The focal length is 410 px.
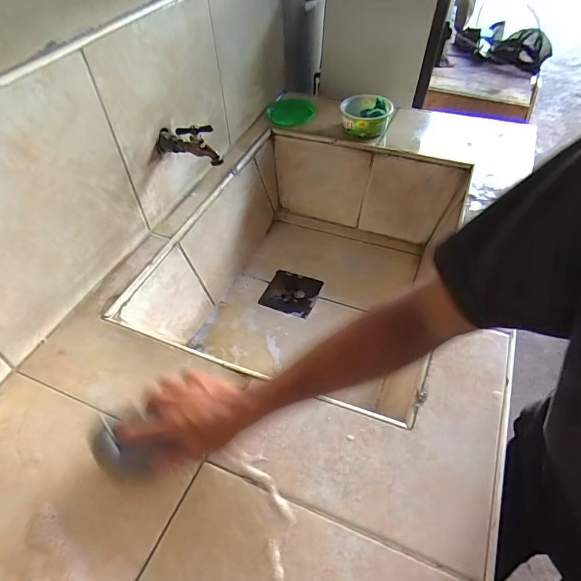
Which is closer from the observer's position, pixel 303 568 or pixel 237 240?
pixel 303 568

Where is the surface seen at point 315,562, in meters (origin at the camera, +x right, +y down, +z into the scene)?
(0.024, 0.259, 0.388)

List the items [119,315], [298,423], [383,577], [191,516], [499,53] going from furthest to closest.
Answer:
[499,53] > [119,315] > [298,423] > [191,516] > [383,577]

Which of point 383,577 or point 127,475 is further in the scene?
point 127,475

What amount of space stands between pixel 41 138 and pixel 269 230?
22.31 inches

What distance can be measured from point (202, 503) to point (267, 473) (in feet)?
0.24

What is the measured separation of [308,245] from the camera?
3.236ft

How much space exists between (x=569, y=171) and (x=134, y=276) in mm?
600

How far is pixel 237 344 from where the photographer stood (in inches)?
30.37

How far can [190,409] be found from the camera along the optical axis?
1.404 feet

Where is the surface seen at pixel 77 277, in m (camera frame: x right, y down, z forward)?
(-0.318, -0.019, 0.608)

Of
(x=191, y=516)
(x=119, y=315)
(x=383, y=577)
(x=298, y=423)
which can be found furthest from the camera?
(x=119, y=315)

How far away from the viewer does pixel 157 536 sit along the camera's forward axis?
1.337ft

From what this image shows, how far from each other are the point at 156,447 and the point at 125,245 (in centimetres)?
37.7

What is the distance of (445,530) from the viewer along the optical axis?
40.1 cm

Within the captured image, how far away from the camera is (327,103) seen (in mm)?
1046

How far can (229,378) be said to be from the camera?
0.53 meters

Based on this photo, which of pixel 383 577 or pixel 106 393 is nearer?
pixel 383 577

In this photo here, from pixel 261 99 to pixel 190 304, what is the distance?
575 mm

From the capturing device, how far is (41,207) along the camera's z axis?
0.51m

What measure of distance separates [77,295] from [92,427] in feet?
0.92

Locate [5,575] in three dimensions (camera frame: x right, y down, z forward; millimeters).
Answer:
(-277, 277, 395)

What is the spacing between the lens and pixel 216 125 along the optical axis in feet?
2.76
